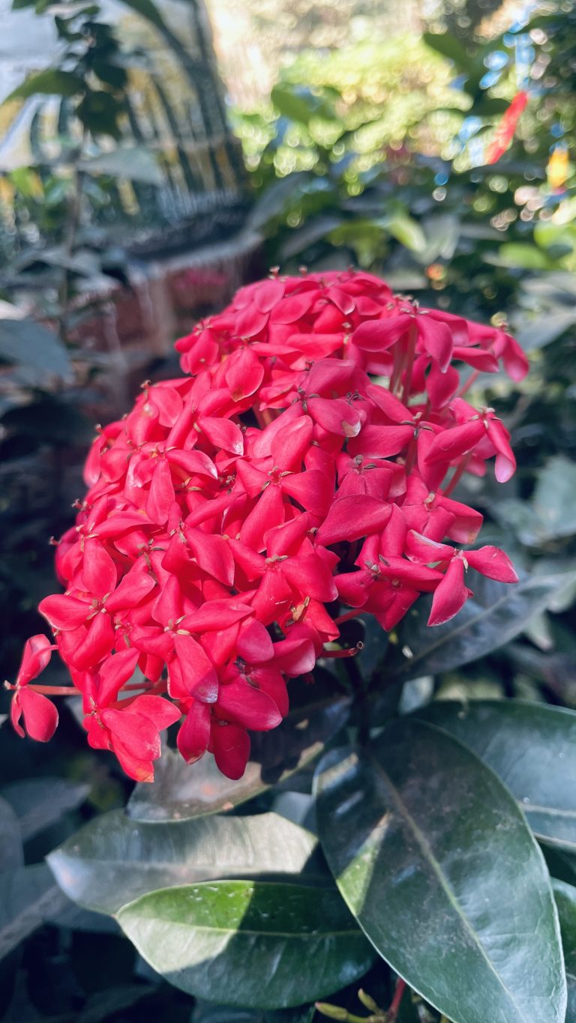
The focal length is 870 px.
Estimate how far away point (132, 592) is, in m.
0.177
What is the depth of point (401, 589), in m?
0.174
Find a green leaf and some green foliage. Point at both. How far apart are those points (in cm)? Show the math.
Green leaf: pixel (172, 855), depth ≈ 23.5 cm
Green foliage: pixel (247, 930), depth ≈ 21.1 cm
Offset across the image ≈ 2.3 cm
Depth offset = 23.5 − 21.1 = 2.4 cm
Straight-line distance = √(offset across the image² + depth offset²) = √(2.3² + 2.4²) = 3.3 cm
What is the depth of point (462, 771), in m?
0.215
